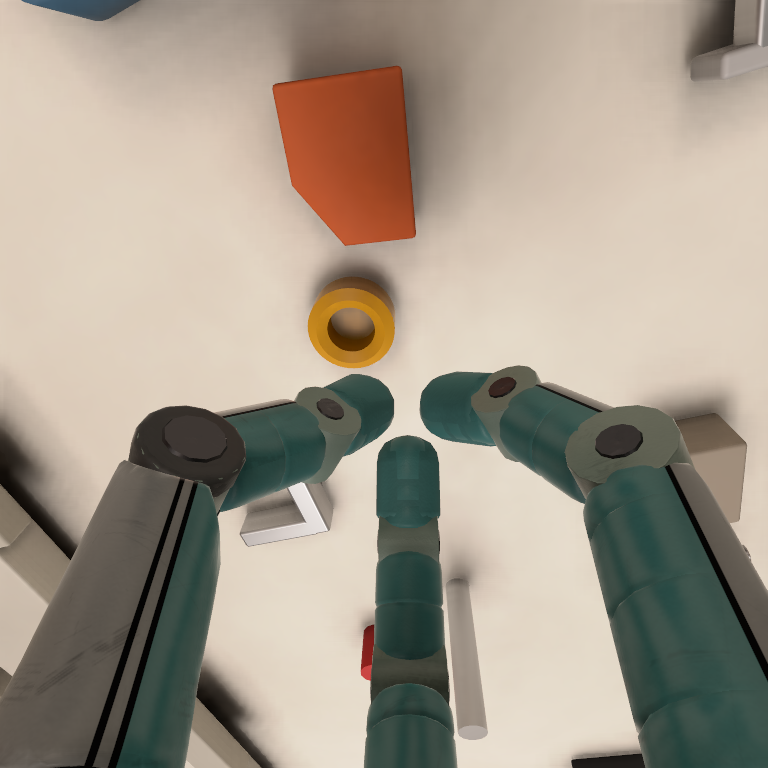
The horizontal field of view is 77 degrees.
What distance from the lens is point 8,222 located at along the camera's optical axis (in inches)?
8.50

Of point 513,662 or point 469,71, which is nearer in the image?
point 469,71

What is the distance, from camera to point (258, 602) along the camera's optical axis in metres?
0.351

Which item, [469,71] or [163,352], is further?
[163,352]

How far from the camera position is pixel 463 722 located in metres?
0.254

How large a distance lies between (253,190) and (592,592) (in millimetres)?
328

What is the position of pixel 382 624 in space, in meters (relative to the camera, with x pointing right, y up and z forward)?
(0.000, -0.059, 0.118)

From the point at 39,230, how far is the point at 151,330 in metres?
0.063

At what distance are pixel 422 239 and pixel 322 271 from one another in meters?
0.048

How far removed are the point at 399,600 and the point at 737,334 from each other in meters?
0.215

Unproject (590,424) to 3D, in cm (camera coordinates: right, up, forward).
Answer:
(3.6, -0.7, 8.3)

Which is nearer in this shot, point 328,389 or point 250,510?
point 328,389

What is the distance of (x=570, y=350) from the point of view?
238 mm

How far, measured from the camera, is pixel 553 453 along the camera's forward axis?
0.285ft

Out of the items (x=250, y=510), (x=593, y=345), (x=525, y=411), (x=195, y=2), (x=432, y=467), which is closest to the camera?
(x=525, y=411)

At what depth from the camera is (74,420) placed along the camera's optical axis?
0.272 m

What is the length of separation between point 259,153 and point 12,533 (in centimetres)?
24.5

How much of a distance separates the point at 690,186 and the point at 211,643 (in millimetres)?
431

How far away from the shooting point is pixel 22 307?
0.237 meters

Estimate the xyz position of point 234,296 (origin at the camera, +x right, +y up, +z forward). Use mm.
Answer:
(-72, 42, 230)

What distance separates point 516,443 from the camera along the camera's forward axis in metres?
0.098

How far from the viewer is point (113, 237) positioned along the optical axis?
218 mm

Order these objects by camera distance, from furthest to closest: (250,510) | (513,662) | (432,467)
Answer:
(513,662) → (250,510) → (432,467)
